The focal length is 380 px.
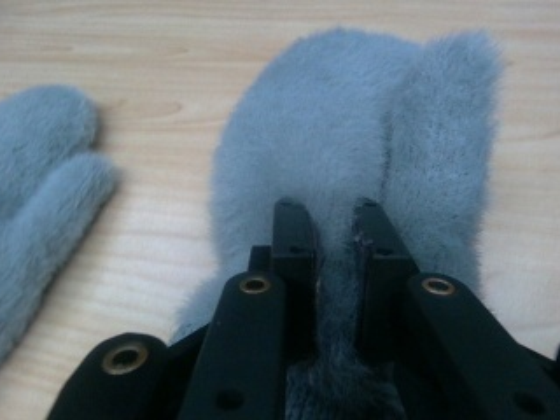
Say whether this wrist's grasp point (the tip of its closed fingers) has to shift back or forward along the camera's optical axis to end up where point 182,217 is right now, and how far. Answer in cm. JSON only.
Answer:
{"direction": "forward", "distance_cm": 9.2}

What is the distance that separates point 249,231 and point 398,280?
49 millimetres

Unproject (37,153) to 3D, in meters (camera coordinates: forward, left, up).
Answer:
(0.203, 0.129, 0.030)

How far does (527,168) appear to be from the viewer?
0.201 m

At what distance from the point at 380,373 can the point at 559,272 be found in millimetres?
134

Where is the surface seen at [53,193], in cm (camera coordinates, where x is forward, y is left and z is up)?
(18.7, 11.1, 0.8)

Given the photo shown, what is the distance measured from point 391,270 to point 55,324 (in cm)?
16.8

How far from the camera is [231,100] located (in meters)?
0.255

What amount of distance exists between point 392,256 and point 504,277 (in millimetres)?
127

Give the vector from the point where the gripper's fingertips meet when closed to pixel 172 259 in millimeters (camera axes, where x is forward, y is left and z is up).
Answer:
(78, 64, -18)

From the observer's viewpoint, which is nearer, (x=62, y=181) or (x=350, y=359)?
(x=350, y=359)

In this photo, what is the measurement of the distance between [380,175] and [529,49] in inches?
9.36

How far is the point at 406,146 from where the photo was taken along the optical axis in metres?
0.106

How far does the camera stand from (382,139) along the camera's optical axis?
0.110 metres

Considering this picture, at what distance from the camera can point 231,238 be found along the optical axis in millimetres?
112

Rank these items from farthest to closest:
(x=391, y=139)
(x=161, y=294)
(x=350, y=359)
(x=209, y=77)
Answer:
(x=209, y=77) > (x=161, y=294) > (x=391, y=139) > (x=350, y=359)

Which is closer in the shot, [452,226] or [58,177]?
[452,226]

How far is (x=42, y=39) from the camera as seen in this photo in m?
0.320

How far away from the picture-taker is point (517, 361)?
5.1 centimetres

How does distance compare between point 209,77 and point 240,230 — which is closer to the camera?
point 240,230

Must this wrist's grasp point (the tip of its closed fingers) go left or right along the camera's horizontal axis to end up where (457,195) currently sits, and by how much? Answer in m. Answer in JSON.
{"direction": "right", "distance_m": 0.037}

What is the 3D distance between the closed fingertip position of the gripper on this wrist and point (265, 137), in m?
0.034

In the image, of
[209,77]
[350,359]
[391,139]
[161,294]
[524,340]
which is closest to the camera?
[350,359]

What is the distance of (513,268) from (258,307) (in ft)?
0.507

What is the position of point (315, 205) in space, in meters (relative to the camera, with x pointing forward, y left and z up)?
(0.099, -0.009, 0.001)

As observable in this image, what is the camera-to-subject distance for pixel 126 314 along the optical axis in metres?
0.177

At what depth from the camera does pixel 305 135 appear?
113mm
